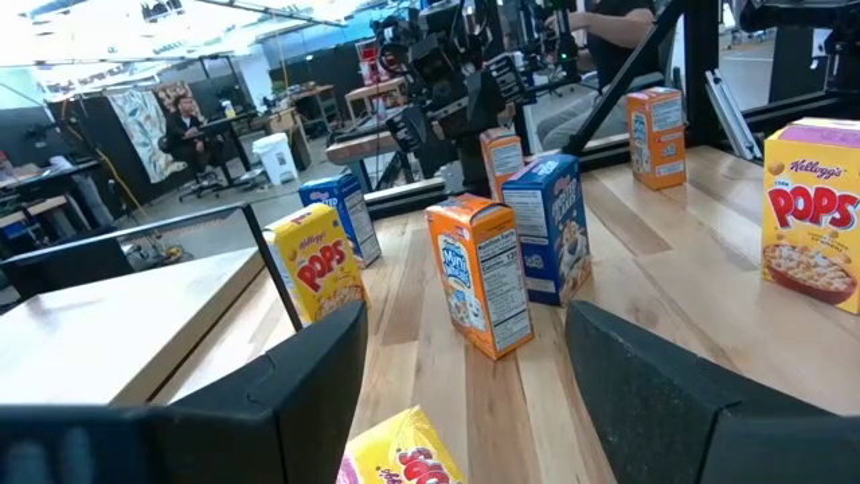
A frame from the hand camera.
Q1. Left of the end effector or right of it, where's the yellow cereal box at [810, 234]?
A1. right

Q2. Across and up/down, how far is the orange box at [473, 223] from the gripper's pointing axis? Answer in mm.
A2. 19 to the right, 37 down

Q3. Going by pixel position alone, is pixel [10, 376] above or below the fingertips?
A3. below

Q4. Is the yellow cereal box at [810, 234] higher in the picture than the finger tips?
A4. yes

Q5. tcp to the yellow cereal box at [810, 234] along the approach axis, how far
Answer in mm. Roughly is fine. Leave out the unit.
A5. 202

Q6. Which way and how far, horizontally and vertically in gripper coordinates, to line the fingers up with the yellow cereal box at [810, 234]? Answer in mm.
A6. 265 to the right, 44 down

